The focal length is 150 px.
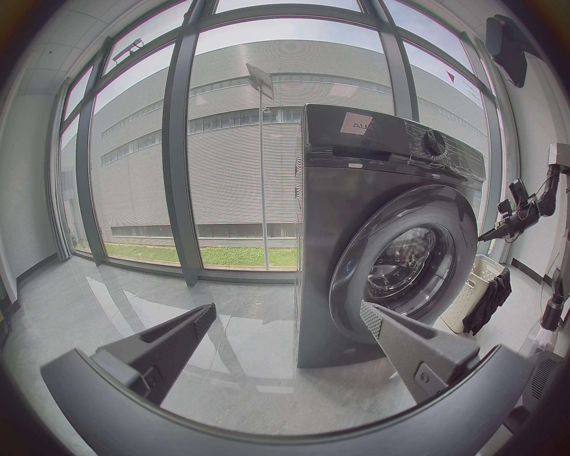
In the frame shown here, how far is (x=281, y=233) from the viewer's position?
101.5cm

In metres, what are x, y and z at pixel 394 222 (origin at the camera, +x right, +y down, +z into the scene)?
(0.213, -0.011, 0.260)

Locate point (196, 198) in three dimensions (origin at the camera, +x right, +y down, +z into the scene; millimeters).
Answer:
(-600, -198, 958)

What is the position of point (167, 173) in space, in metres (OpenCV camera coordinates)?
(-0.697, -0.321, 0.753)

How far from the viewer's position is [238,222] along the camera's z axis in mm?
1003

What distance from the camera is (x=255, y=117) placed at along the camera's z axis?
2.620ft

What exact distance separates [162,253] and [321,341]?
134.0cm

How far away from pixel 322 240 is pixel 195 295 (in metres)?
0.993

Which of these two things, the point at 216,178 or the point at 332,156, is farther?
the point at 216,178

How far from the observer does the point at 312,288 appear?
340mm

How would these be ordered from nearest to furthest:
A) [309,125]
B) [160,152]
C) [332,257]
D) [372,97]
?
1. [309,125]
2. [332,257]
3. [372,97]
4. [160,152]

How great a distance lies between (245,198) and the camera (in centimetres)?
95.4

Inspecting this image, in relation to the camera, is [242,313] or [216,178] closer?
[242,313]

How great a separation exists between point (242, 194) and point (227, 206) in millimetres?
127

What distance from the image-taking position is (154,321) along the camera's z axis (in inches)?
24.92

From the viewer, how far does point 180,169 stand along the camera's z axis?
2.720 ft

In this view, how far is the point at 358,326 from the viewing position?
1.128 ft

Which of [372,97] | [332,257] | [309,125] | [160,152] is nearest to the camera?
[309,125]

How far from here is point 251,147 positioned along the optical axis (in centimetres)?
85.9

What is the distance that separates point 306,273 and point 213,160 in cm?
91.9

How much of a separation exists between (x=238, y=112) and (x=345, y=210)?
36.69 inches

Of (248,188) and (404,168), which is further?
(248,188)

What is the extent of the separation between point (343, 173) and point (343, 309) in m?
0.296
